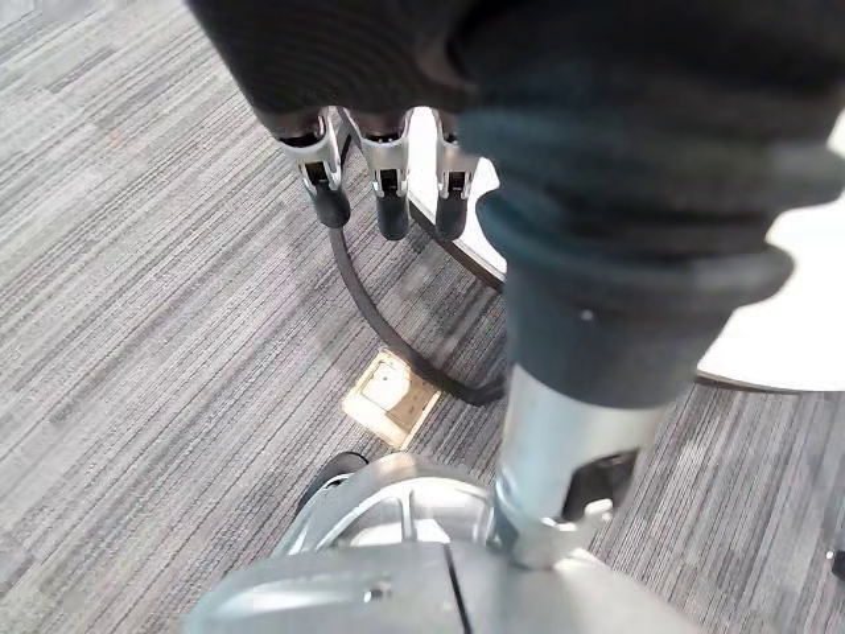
The breadth of the brass floor plate is about 11.3 cm.
In camera coordinates, the brass floor plate has a depth of 60.4 cm.
